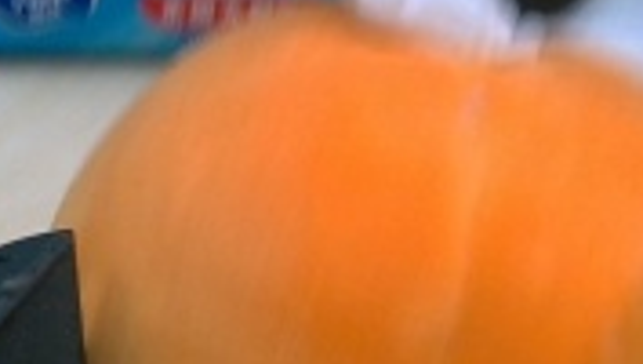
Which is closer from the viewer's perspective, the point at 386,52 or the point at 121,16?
the point at 386,52

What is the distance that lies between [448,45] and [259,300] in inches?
2.00

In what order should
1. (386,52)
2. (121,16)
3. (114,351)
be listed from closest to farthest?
(114,351) → (386,52) → (121,16)

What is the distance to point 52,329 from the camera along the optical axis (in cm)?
8.5

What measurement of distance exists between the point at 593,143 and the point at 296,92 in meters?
0.044

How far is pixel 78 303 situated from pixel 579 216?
62 millimetres

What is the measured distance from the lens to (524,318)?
0.097 meters

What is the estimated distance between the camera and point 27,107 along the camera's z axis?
0.850 feet

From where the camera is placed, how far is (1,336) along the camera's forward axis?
71mm

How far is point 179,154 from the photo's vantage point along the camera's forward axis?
115 mm

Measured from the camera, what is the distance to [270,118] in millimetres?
112

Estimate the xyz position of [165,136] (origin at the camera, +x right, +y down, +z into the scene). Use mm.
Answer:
(-22, -6, 110)

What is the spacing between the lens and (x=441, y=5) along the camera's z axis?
124mm

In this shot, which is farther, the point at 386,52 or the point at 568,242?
the point at 386,52

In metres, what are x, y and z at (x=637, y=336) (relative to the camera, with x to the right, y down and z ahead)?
(0.037, 0.018, 0.091)

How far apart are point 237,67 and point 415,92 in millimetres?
29

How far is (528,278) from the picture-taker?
100 millimetres

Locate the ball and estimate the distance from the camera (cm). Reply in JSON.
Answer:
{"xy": [397, 333], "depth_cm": 9.5}
